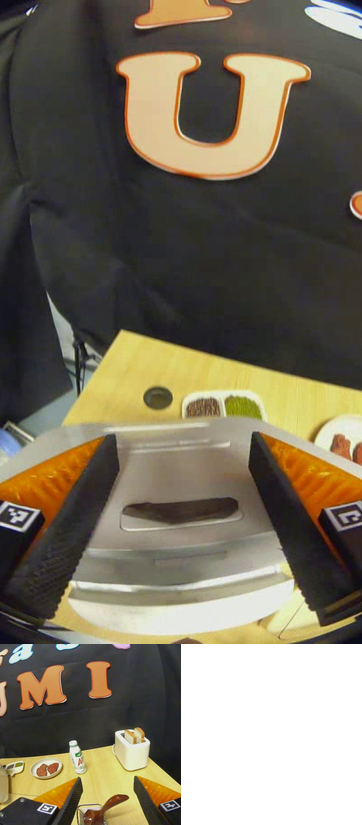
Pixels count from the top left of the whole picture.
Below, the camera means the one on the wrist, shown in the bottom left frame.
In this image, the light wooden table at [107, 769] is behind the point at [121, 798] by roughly 38 centimeters.
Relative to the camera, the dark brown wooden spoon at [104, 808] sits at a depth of 20 centimeters.
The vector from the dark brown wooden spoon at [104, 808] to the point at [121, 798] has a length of 6 centimeters.
